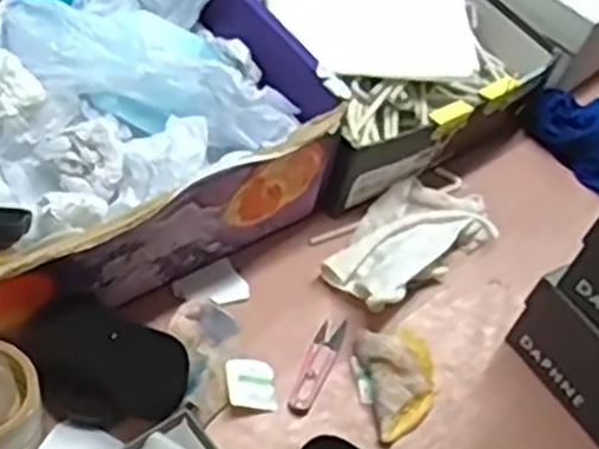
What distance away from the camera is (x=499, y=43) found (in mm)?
942

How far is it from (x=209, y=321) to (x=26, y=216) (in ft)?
0.59

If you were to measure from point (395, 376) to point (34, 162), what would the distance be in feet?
1.18

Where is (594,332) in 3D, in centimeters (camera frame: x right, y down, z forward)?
(22.4, 8.7, 71.0)

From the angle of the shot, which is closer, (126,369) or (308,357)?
(126,369)

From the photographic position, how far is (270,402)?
28.31 inches

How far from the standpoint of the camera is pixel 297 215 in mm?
826

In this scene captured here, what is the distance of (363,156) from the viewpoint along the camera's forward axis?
0.83 m

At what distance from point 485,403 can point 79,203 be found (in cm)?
38.6

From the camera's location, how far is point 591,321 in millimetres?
708

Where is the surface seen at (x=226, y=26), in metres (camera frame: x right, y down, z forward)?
(-0.072, -0.183, 0.835)

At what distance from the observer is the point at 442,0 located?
95.4 cm

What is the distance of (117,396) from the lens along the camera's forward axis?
65.8cm

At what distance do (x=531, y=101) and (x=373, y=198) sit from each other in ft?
0.64

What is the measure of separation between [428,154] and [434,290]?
0.13m

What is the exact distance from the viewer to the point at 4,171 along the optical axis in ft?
2.40

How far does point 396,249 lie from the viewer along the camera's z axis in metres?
0.81

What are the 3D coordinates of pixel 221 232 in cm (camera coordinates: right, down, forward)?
(-7.1, 0.8, 75.7)

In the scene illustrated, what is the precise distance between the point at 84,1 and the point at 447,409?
1.604ft
